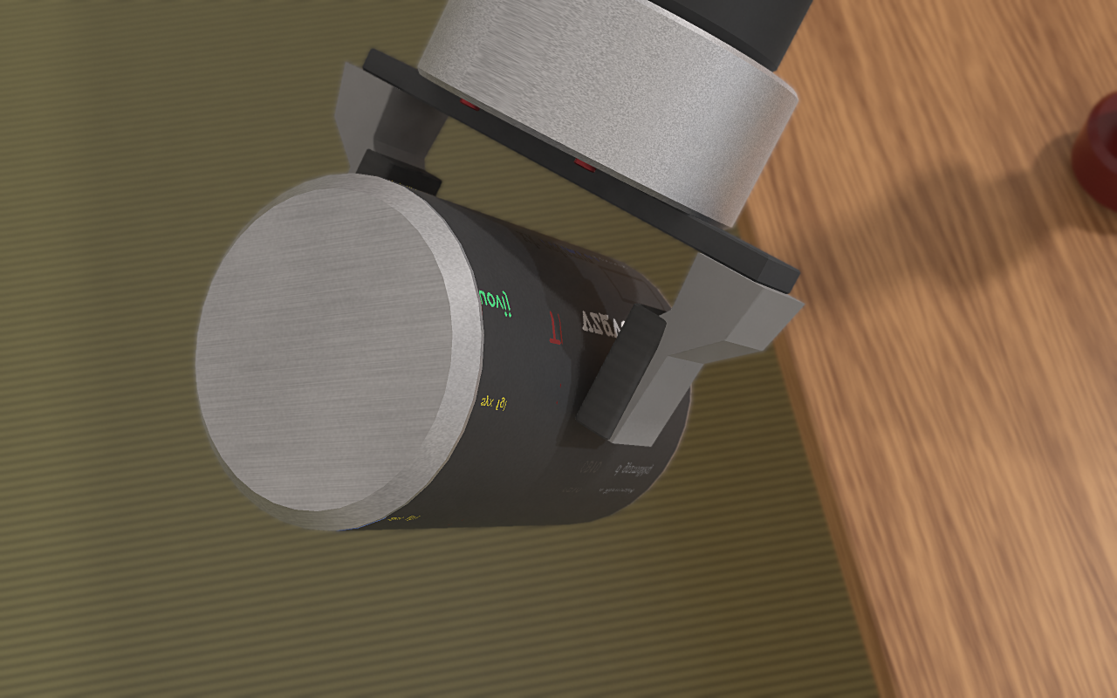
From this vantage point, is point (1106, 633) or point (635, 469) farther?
point (1106, 633)

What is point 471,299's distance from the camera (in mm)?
267

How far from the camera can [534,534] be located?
4.569ft

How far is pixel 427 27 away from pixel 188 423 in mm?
597

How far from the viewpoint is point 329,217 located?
0.28 m

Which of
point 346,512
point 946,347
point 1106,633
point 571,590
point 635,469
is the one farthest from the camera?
point 571,590

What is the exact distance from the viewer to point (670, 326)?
0.29m

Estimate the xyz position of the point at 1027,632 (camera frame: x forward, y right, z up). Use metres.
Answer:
(0.645, 0.219, -0.133)

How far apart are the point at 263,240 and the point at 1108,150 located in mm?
581

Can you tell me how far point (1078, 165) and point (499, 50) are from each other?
22.42 inches

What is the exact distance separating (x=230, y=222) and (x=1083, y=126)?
3.446 feet

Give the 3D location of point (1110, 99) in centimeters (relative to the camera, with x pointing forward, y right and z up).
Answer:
(75.8, 30.3, 13.7)

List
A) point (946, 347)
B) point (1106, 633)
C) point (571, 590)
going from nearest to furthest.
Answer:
point (1106, 633) < point (946, 347) < point (571, 590)

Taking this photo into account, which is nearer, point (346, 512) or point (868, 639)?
point (346, 512)

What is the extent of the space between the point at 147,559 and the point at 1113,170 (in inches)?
39.36

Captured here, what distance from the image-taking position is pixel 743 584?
136.8 centimetres

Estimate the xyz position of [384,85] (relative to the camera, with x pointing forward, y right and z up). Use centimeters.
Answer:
(33.2, -4.2, 6.3)

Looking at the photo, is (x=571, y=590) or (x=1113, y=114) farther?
(x=571, y=590)

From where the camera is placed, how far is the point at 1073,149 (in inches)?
30.47

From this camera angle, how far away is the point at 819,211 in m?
0.76

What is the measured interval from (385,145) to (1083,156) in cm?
53.7

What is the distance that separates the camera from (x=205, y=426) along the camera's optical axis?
295 mm

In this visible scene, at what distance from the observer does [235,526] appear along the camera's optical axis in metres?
1.39
